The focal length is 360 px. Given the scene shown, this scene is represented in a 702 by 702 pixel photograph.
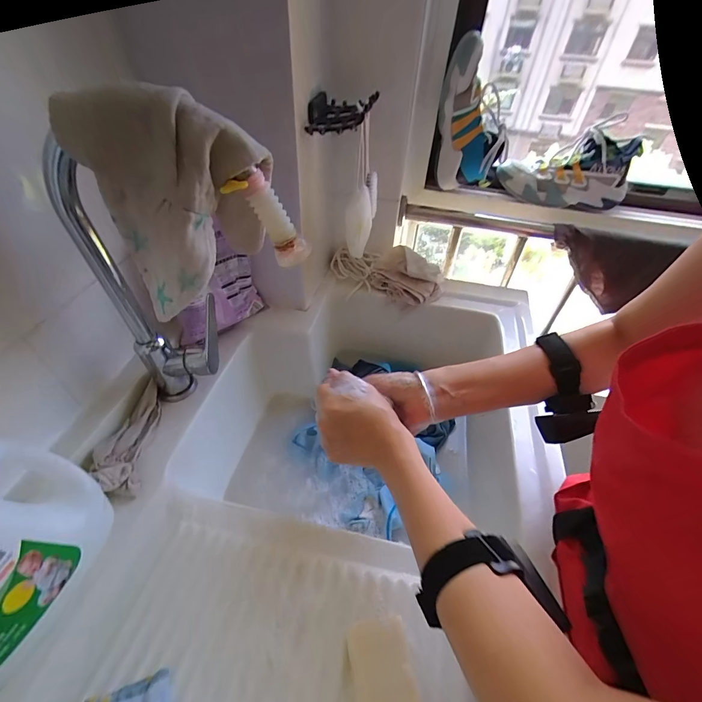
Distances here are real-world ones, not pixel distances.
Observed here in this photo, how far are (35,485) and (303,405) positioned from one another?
409mm

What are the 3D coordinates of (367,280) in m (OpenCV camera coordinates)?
(0.034, -0.143, 0.723)

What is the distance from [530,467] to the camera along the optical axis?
45.6cm

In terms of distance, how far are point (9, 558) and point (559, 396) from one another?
50.8 centimetres

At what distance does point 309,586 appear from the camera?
0.36 metres

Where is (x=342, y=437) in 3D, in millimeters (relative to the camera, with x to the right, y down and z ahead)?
(-8, 88, 363)

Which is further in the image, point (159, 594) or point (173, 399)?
point (173, 399)

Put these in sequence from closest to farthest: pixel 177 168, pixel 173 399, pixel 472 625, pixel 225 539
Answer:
pixel 472 625
pixel 177 168
pixel 225 539
pixel 173 399

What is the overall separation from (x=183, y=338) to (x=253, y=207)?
0.29 m

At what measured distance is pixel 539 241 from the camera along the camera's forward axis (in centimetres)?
72.0

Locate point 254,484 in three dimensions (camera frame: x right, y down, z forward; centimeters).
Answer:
(-15.2, 21.1, 56.1)

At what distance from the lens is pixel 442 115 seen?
0.65 meters

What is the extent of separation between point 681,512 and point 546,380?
0.595 ft

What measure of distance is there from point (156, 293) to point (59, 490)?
21.5 centimetres

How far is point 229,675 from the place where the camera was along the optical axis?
1.031 ft

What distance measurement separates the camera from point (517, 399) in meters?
0.39

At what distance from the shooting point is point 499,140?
0.65 metres

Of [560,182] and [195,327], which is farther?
[560,182]

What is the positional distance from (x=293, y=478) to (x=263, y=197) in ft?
1.40

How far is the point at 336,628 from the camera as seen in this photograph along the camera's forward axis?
332 mm

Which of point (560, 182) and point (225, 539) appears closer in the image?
point (225, 539)

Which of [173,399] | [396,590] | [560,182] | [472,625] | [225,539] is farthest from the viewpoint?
[560,182]

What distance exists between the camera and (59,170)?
316mm
